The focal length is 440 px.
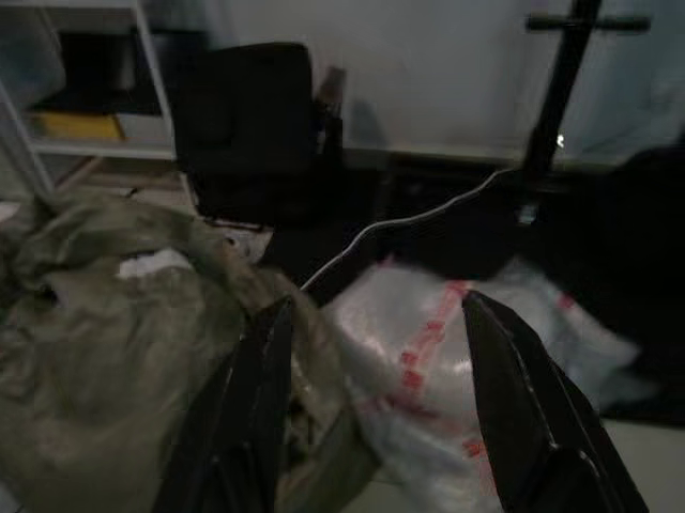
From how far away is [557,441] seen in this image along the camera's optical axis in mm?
69

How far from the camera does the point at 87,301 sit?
0.576 m

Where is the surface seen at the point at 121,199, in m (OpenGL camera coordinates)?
(-0.337, 0.085, -0.654)

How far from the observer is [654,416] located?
2.879 feet

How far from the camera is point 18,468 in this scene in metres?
0.545

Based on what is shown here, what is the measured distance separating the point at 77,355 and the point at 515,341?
60.7 centimetres

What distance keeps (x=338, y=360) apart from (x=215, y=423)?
0.573 meters

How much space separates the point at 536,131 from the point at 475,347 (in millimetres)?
1301

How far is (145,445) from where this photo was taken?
53.4 cm

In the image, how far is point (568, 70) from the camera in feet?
3.652

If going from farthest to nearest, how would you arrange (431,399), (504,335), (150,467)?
(431,399), (150,467), (504,335)

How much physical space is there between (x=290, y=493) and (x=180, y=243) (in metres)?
0.371

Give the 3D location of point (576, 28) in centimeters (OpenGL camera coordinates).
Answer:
(54.1, 54.2, -104.3)

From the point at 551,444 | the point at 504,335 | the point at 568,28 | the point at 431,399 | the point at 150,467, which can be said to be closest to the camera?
the point at 551,444

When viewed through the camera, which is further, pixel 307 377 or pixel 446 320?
pixel 446 320

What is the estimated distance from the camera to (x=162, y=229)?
24.94 inches

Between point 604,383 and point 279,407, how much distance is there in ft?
3.368

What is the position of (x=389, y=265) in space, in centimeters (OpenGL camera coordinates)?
(9.0, -2.0, -96.6)

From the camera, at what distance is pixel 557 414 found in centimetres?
7.3

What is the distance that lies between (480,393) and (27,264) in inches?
28.16

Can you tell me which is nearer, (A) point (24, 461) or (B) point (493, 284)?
(A) point (24, 461)

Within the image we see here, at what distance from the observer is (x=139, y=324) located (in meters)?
0.563

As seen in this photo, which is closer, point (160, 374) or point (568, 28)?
point (160, 374)
